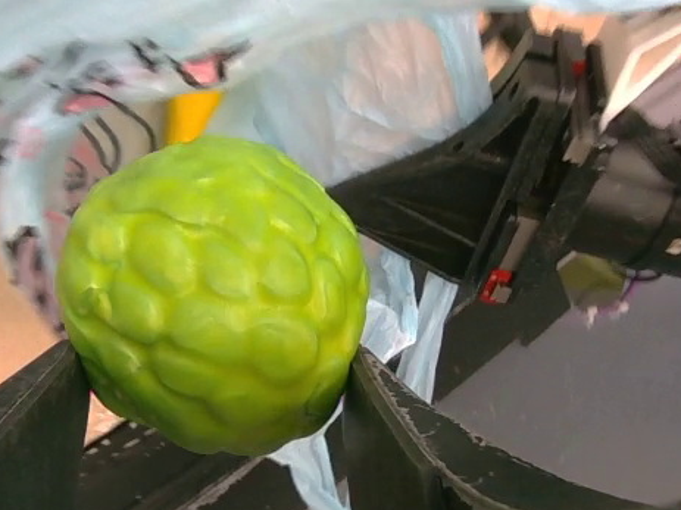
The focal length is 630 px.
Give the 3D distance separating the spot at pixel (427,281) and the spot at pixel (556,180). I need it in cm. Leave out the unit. 8.4
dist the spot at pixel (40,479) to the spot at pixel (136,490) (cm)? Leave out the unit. 27.6
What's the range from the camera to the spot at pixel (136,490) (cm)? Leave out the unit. 34.5
